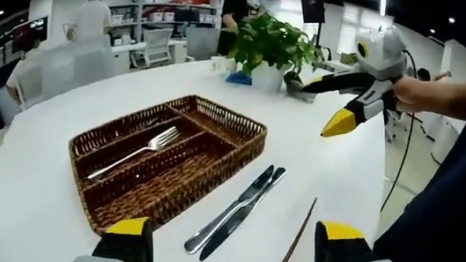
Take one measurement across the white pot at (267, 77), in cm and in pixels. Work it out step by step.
Physical span ≈ 12.8 cm
Edges: (252, 71), (281, 81)
Span in the image = √((281 − 252)² + (81 − 71)²) = 31 px
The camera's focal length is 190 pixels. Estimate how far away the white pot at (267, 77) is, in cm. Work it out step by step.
Distance = focal length × physical span ÷ span in the image = 190 × 12.8 ÷ 31 = 78.5 cm
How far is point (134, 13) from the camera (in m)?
3.12
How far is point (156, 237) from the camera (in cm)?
19.9
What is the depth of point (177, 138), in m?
0.38
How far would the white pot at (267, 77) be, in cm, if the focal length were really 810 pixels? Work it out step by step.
Distance = focal length × physical span ÷ span in the image = 810 × 12.8 ÷ 31 = 334.5 cm
